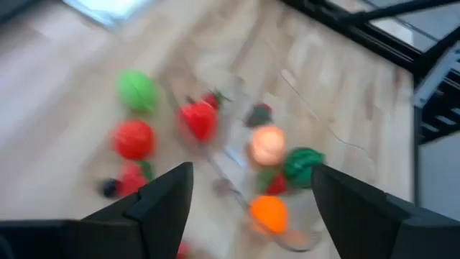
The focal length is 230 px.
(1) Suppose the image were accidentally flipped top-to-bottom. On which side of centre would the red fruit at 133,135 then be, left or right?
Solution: left
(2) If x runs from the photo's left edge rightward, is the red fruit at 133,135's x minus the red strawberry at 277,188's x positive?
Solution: no
